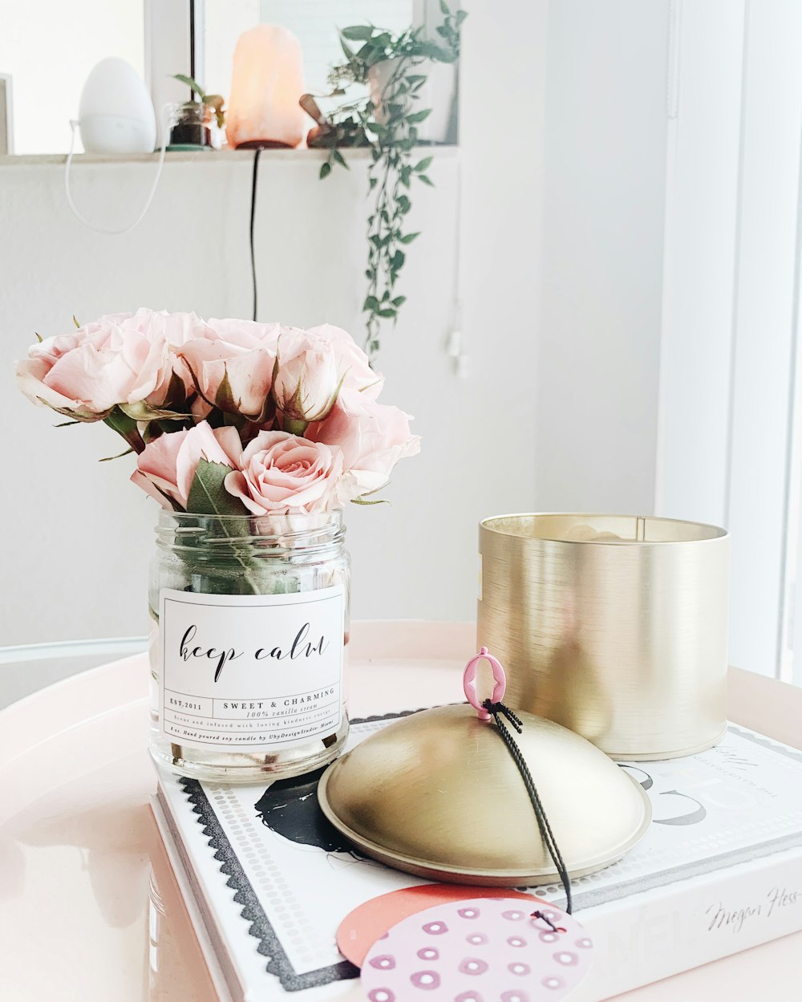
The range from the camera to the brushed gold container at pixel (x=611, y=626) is 53 centimetres.
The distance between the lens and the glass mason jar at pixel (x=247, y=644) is 50 centimetres.
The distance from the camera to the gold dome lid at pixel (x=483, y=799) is 45 centimetres.
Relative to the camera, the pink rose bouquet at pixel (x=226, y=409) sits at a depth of 51 centimetres.
